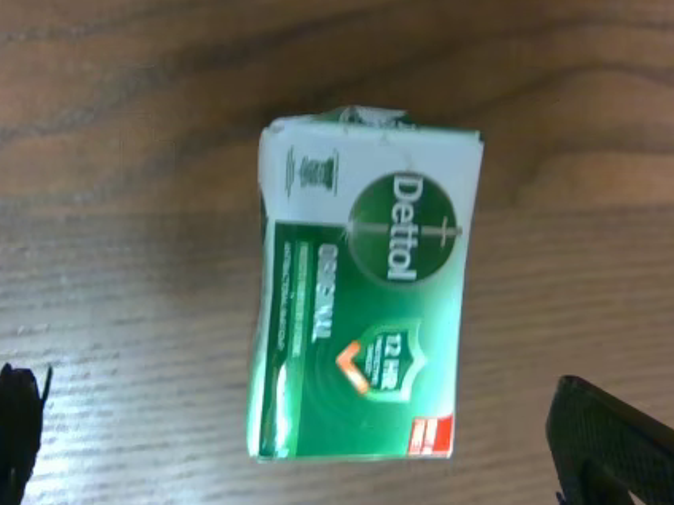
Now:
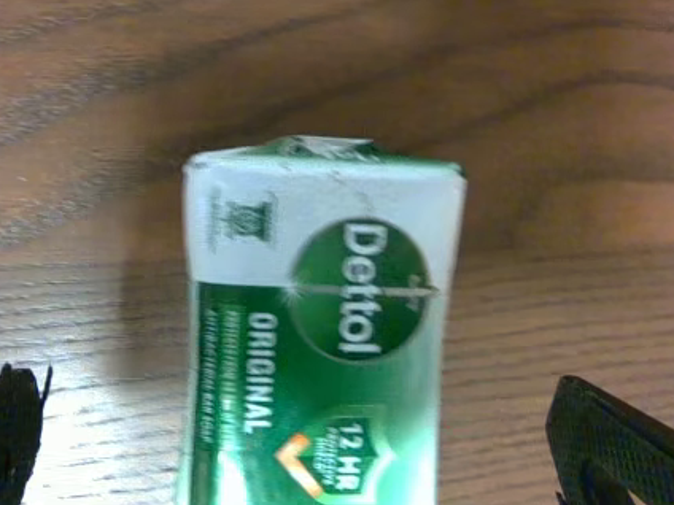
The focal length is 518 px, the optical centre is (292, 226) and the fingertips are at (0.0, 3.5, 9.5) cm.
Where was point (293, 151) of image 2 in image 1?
[348, 119]
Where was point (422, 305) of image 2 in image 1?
[449, 241]
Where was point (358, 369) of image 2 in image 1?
[400, 291]
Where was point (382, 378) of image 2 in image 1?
[418, 298]
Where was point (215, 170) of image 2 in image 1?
[290, 133]
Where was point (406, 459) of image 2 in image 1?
[434, 363]
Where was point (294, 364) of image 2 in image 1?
[351, 286]
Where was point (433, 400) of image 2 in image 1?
[456, 317]
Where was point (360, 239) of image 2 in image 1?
[404, 188]
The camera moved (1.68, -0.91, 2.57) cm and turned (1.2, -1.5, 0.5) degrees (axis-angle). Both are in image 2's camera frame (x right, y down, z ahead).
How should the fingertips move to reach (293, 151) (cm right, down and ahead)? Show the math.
Same point in image 1: (348, 119)
Lens distortion: small
With the camera's turn undone = (348, 119) rotated by (-1.2, 1.5, -0.5) degrees = (361, 129)
Parallax in x = 361 - 293 = 68 px
Pixels from centre = 361 - 292 = 69 px
Depth = (focal length · move right - pixels from centre · move ahead) / parallax = (518 · 1.68 - 69 · 2.57) / 68 = (870.24 - 177.33) / 68 = 692.91 / 68 = 10.2 cm
Right of the camera = (x - centre x) · depth / focal length = (293 - 292) · 10.2 / 518 = 0.0 cm
Down from the camera = (y - centre y) · depth / focal length = (151 - 226) · 10.2 / 518 = -1.5 cm
From the fingertips = (right, down, depth) - fingertips = (0.0, -1.5, 10.2) - (0.0, 3.5, 9.5) = (0.0, -5.0, 0.7) cm
Between the fingers? no
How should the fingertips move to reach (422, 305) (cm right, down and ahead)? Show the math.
Same point in image 1: (449, 241)
Lens distortion: small
With the camera's turn undone = (449, 241) rotated by (-1.2, 1.5, -0.5) degrees = (464, 251)
Parallax in y = 251 - 305 = -54 px
Pixels from centre = 251 - 226 = 25 px
Depth = (focal length · move down - pixels from centre · move ahead) / parallax = (518 · (-0.91) - 25 · 2.57) / (-54) = (-471.38 - 64.25) / (-54) = -535.63 / (-54) = 9.9 cm
Right of the camera = (x - centre x) · depth / focal length = (422 - 292) · 9.9 / 518 = 2.5 cm
Down from the camera = (y - centre y) · depth / focal length = (305 - 226) · 9.9 / 518 = 1.5 cm
From the fingertips = (right, down, depth) - fingertips = (2.5, 1.5, 9.9) - (0.0, 3.5, 9.5) = (2.5, -2.0, 0.4) cm
Between the fingers? maybe
